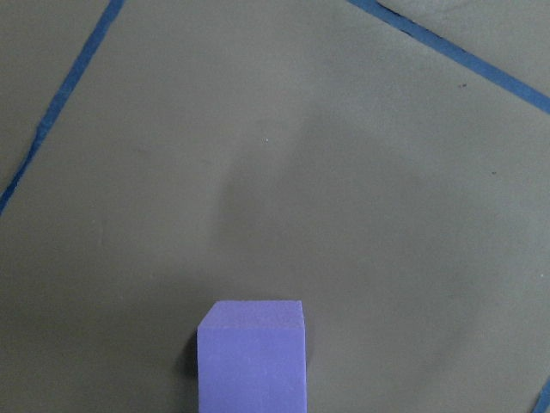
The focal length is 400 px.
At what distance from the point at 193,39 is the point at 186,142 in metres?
0.07

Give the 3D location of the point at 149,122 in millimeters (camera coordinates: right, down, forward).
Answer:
(-90, -59, 284)

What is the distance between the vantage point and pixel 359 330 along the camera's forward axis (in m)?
0.28

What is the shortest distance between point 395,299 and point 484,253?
70 mm

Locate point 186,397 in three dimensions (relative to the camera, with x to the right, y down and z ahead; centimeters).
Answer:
(-6.4, 13.6, 28.2)

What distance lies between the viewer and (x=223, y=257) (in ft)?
0.92

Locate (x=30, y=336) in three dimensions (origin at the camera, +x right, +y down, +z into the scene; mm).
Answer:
(-177, 95, 285)

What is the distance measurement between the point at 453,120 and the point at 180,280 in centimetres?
22.3

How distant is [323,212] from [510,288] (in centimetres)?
14.1

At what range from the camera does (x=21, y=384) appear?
0.936 ft

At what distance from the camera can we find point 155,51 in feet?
0.93

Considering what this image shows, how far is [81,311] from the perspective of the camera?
11.19 inches

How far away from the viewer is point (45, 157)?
28.6 centimetres

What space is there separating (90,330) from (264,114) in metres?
0.20

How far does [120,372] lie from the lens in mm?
283

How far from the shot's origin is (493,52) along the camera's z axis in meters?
0.28

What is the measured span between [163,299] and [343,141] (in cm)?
17.0

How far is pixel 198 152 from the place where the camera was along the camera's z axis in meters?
0.28
